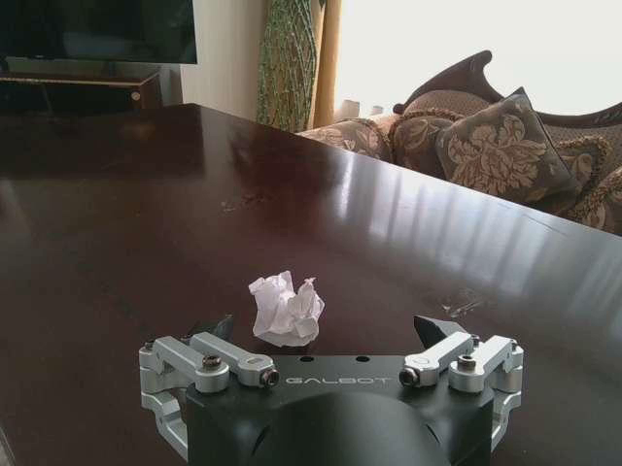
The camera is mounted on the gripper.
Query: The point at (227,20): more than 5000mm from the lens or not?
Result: No.
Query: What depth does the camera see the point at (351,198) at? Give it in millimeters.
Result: 401mm.
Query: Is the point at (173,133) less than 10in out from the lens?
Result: No.
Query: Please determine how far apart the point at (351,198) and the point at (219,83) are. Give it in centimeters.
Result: 247.4cm.
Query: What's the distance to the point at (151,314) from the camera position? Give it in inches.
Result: 9.1in.
